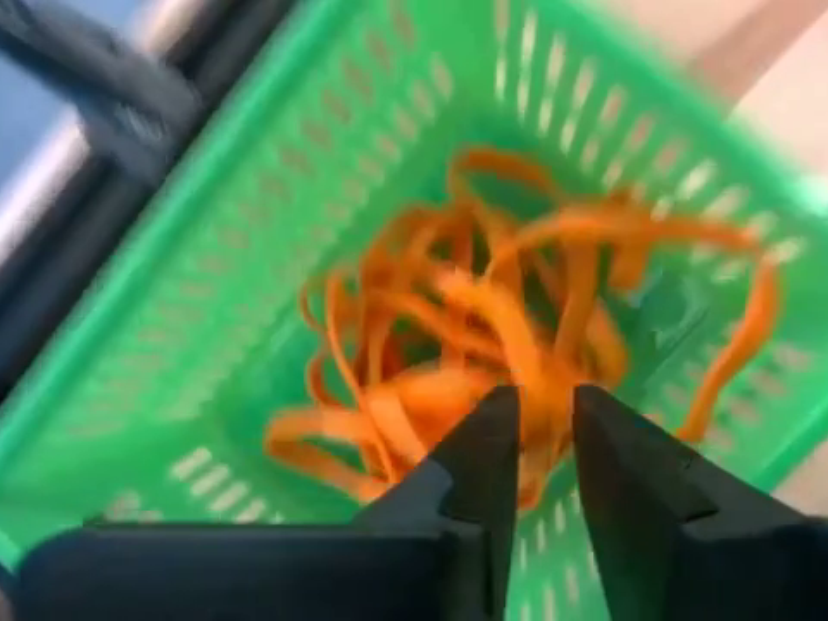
**Question:** 0.69 in forward along the gripper axis — would that still leave it short of the green basket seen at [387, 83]?
A) Yes
B) No
**Answer:** A)

